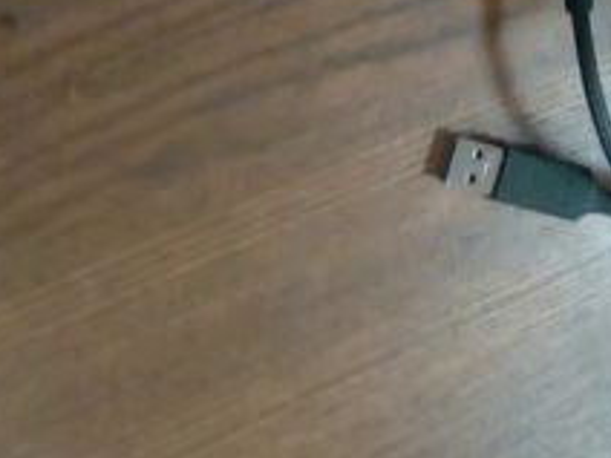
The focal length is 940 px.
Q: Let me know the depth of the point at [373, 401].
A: 24.0 cm
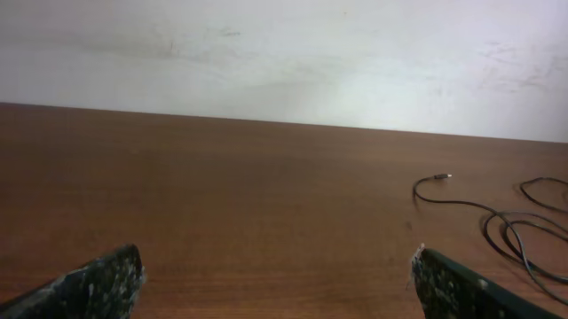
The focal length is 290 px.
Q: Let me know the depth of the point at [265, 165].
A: 46.6 cm
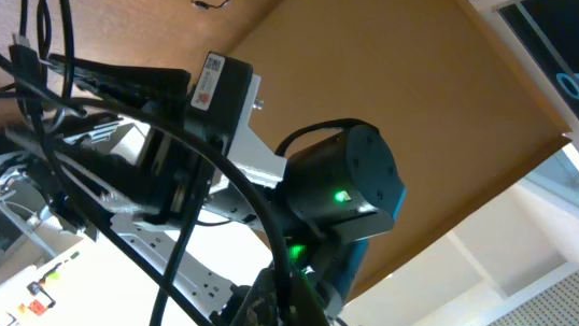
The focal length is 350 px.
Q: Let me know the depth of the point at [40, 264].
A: 257.7 cm
